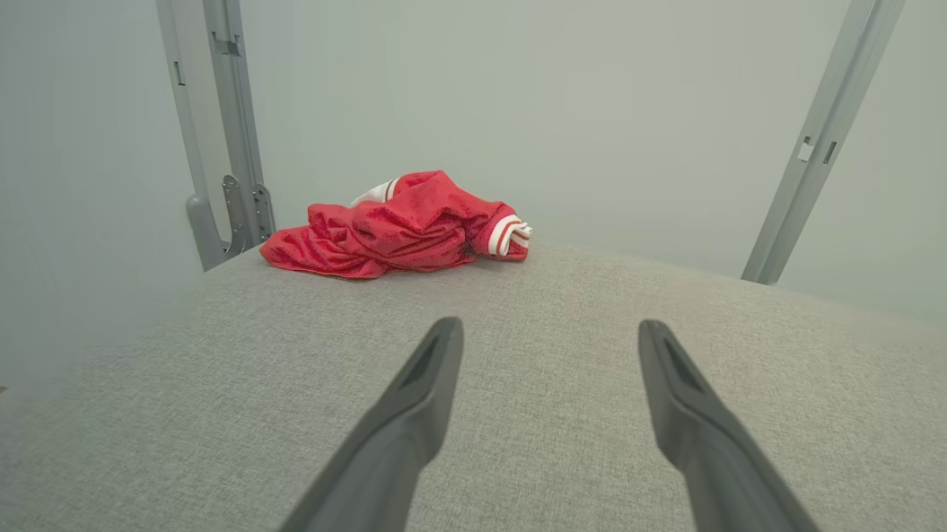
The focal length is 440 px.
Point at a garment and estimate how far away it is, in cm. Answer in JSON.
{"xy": [416, 227], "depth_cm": 35.3}
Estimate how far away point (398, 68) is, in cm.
74.0
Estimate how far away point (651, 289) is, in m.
0.424
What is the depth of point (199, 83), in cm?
70.6
